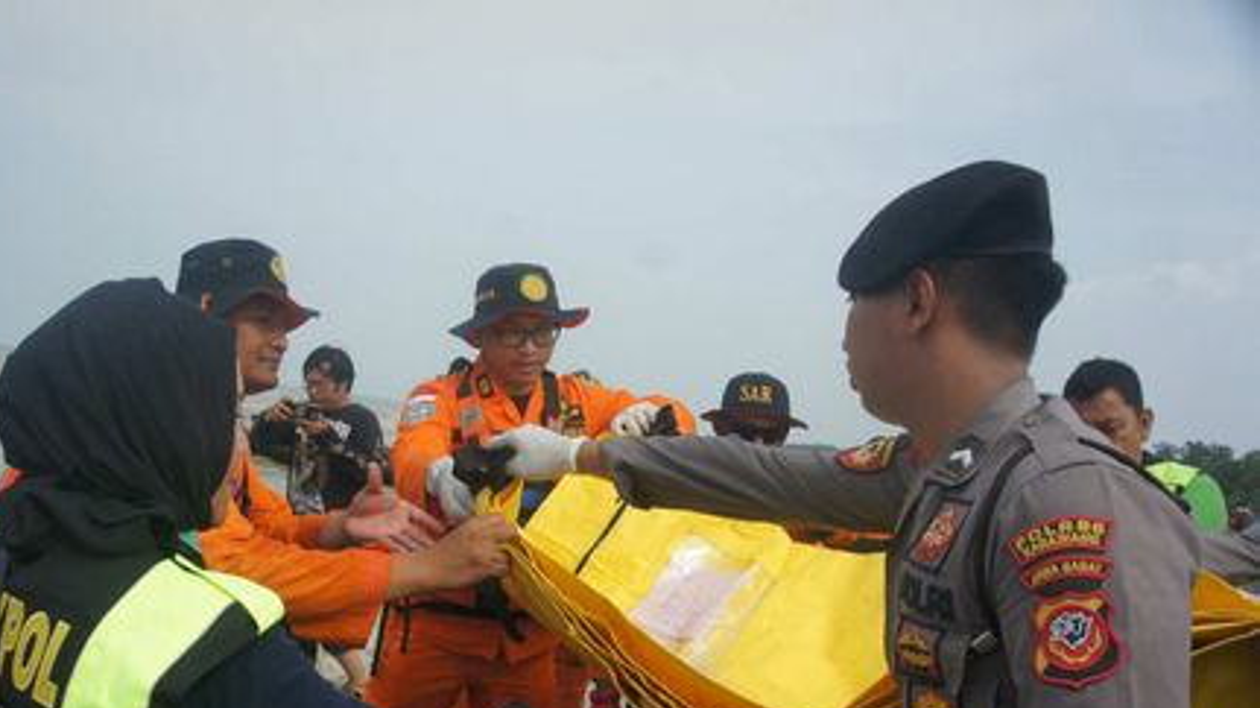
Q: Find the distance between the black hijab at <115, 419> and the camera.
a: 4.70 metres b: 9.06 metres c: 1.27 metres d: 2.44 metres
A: c
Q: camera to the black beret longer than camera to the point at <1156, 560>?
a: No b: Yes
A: b
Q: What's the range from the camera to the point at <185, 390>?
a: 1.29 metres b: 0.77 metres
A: a
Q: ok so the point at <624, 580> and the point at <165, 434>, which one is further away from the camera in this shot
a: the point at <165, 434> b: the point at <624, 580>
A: b
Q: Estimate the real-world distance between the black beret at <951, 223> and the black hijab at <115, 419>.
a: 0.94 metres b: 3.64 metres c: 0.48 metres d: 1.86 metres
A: a
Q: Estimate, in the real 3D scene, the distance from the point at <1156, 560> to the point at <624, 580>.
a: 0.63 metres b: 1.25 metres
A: b
